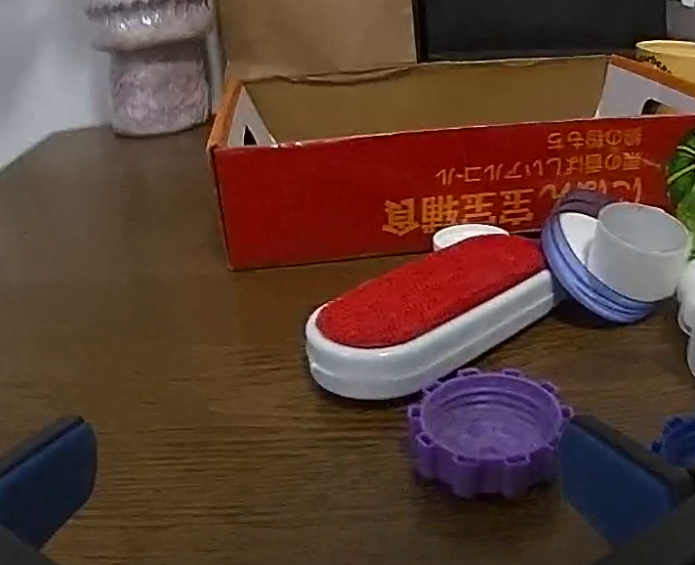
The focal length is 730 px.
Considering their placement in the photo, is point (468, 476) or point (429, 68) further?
point (429, 68)

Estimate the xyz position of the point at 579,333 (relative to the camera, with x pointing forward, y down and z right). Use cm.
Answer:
(31.6, 2.4, 10.4)

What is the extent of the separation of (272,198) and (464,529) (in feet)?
0.722

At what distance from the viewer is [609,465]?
11.9cm

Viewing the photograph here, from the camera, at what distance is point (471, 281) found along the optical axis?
0.305m

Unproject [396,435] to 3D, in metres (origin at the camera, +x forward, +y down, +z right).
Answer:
(0.264, 0.056, 0.018)

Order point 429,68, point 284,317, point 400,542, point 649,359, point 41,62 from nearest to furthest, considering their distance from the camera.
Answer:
point 400,542, point 649,359, point 284,317, point 429,68, point 41,62

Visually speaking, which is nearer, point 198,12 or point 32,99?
point 198,12

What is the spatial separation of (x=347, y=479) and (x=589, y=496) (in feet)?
0.422

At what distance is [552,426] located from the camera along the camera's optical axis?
231 millimetres

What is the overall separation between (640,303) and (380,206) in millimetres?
152

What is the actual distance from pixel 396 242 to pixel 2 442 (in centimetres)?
23.2

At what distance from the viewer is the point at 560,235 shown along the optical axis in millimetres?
320

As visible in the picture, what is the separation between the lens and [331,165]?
14.91 inches

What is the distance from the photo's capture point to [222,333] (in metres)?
0.342

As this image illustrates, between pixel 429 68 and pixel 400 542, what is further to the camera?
pixel 429 68

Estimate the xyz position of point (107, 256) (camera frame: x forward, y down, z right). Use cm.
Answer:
(43.7, -1.5, -14.9)

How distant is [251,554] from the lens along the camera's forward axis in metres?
0.214

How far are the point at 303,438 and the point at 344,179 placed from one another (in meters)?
0.162

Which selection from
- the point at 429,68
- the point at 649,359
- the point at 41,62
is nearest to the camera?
the point at 649,359

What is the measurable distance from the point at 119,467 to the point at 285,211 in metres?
0.179

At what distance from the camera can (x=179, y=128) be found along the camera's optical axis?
0.731 metres

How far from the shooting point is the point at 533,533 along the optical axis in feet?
0.696
